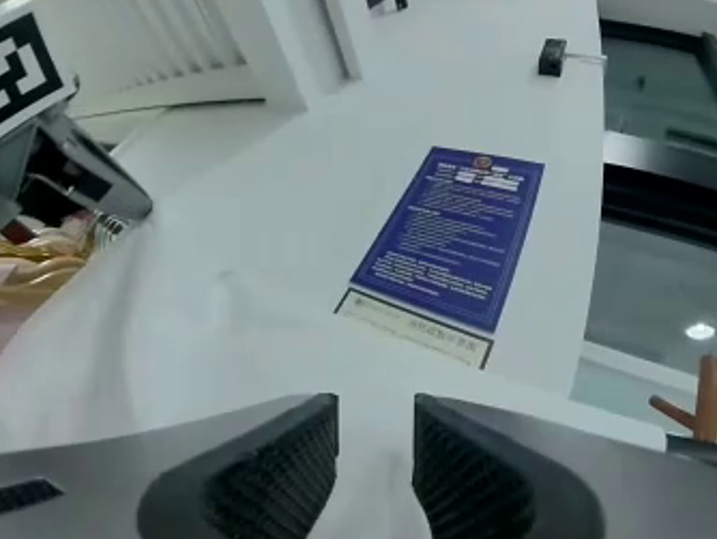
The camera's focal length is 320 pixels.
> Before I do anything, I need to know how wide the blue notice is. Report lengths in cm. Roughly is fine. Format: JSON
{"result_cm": 28}
